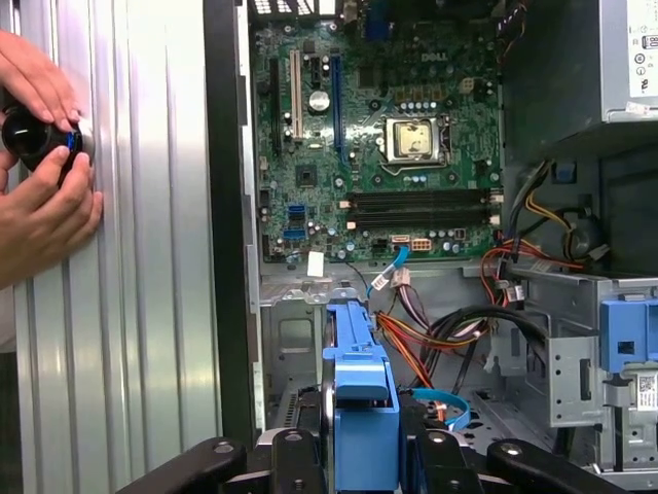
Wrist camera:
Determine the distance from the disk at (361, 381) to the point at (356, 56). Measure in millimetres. 364 millimetres
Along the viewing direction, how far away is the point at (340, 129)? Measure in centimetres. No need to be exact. 40 centimetres
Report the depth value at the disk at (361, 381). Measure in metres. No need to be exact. 0.13 metres
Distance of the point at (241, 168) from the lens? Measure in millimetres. 257 millimetres
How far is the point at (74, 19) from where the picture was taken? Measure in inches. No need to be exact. 17 inches
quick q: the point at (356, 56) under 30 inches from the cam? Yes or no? Yes
